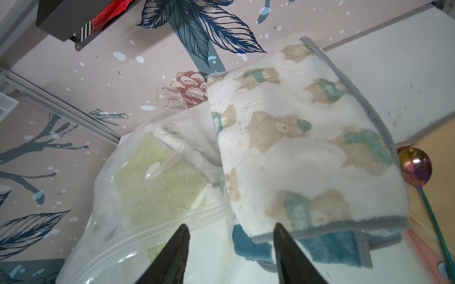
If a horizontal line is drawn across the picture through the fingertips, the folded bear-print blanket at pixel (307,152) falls above it.
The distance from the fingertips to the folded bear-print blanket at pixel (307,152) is 14 centimetres.
